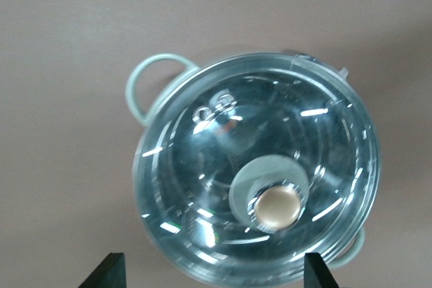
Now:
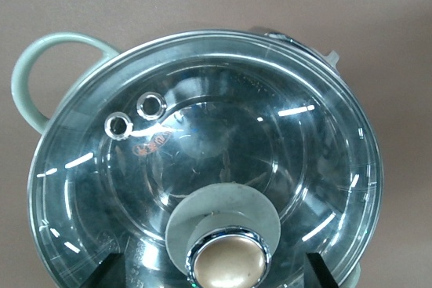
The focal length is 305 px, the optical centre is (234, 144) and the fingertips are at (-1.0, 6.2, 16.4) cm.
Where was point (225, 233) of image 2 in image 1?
[276, 184]
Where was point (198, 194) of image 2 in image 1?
[255, 162]
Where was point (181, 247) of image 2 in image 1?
[242, 199]
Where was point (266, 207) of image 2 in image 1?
[299, 173]
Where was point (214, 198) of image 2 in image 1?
[265, 164]
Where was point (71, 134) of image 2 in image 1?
[171, 121]
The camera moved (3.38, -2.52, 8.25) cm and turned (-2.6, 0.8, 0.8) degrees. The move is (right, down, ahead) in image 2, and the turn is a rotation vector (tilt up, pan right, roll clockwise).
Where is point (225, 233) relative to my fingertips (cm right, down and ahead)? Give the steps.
Same point in image 1: (276, 184)
Lens distortion: small
With the camera's turn undone = (276, 184) rotated by (2.6, -0.8, -0.8) degrees = (272, 169)
Parallax in y = 169 - 233 = -64 px
Pixels from centre = 169 - 144 = 25 px
Depth = (focal length · move down - pixels from centre · move ahead) / parallax = (305 · (-2.52) - 25 · 8.25) / (-64) = (-768.6 - 206.25) / (-64) = -974.85 / (-64) = 15.2 cm
Right of the camera = (x - centre x) · depth / focal length = (225 - 234) · 15.2 / 305 = -0.4 cm
Down from the camera = (y - centre y) · depth / focal length = (233 - 144) · 15.2 / 305 = 4.4 cm
Offset = (right, down, depth) - fingertips = (-0.4, 4.4, 15.2) - (-1.0, 6.2, 16.4) = (0.6, -1.8, -1.2) cm
Between the fingers? no
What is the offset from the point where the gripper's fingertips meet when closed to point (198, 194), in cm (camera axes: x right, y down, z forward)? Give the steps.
Same point in image 1: (255, 162)
Lens distortion: small
With the camera's turn undone = (255, 162) rotated by (2.6, -0.8, -0.8) degrees = (251, 148)
Parallax in x = 251 - 198 = 53 px
Pixels from centre = 251 - 234 = 17 px
Depth = (focal length · move right - pixels from centre · move ahead) / parallax = (305 · 3.38 - 17 · 8.25) / 53 = (1030.9 - 140.25) / 53 = 890.65 / 53 = 16.8 cm
Right of the camera = (x - centre x) · depth / focal length = (198 - 234) · 16.8 / 305 = -2.0 cm
Down from the camera = (y - centre y) · depth / focal length = (194 - 144) · 16.8 / 305 = 2.8 cm
Offset = (right, down, depth) - fingertips = (-2.0, 2.8, 16.8) - (-1.0, 6.2, 16.4) = (-1.0, -3.4, 0.4) cm
Between the fingers? no
